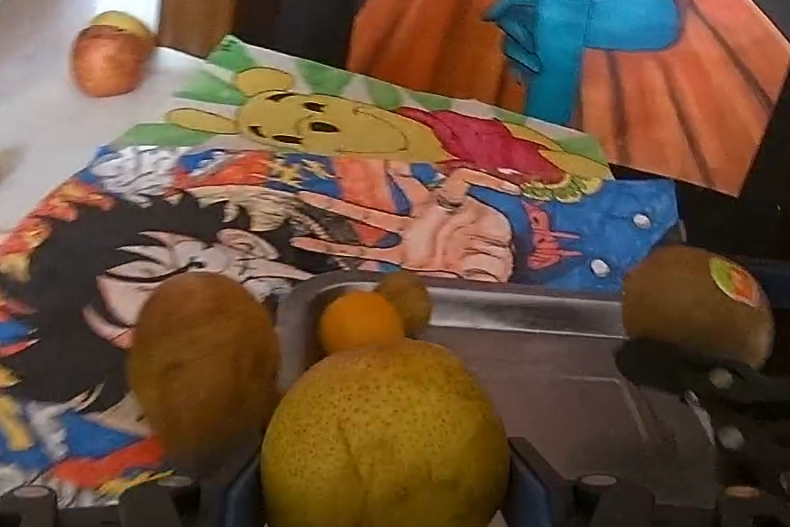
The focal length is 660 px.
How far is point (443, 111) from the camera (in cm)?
57.5
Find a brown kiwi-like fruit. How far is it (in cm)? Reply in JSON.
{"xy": [693, 298], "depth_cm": 21.7}
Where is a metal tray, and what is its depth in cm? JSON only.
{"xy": [540, 350], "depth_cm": 28.9}
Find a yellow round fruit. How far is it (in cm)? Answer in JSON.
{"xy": [387, 446], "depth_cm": 11.9}
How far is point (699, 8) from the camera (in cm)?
72.4
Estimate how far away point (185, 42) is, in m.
0.577
